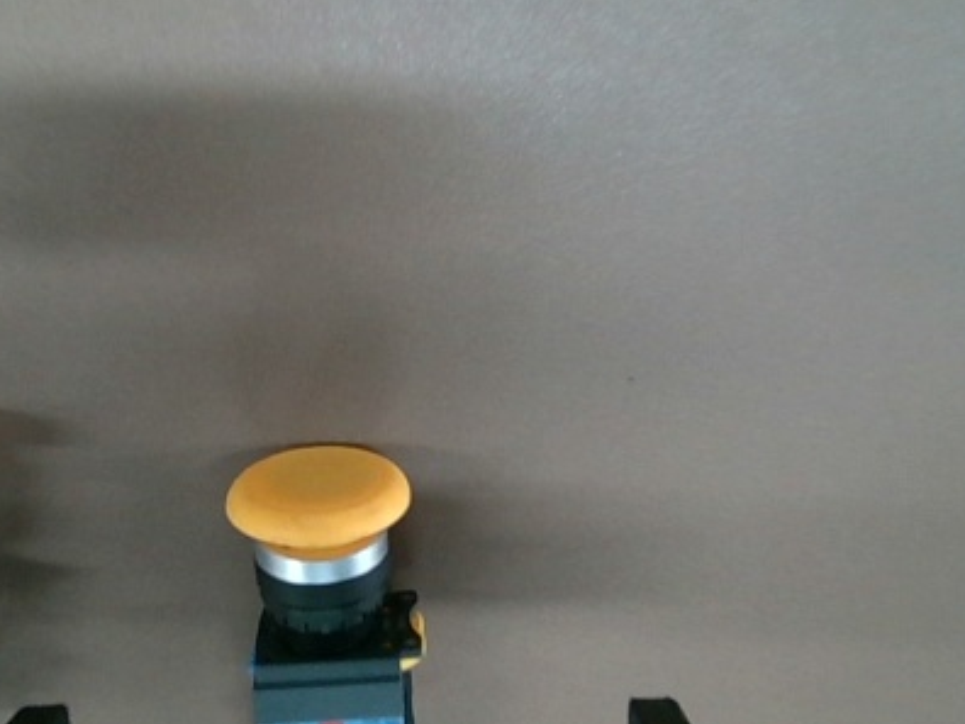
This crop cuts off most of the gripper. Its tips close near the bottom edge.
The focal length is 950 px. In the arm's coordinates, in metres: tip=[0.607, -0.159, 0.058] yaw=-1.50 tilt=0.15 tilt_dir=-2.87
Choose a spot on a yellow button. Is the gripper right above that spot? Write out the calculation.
Yellow button: pixel (313, 503)
Going straight down, the gripper lands at: (355, 599)
Error right in the image ~ -0.008 m
Error up in the image ~ 0.023 m
Image right, in the arm's axes = (cos(yaw), sin(yaw)) = (cos(-1.50), sin(-1.50)) = (0.071, -0.997)
Image up, in the arm's axes = (-sin(yaw), cos(yaw)) = (0.997, 0.071)
Move = error right * image right + error up * image up = -0.008 * (0.071, -0.997) + 0.023 * (0.997, 0.071) = (0.022, 0.010) m
Target = tip + move = (0.607, -0.159) + (0.022, 0.010) = (0.629, -0.149) m
Distance to move = sqrt(0.022**2 + 0.010**2) = 0.024 m
Lined up (within 0.02 m)? 0.024 >= 0.02, so no
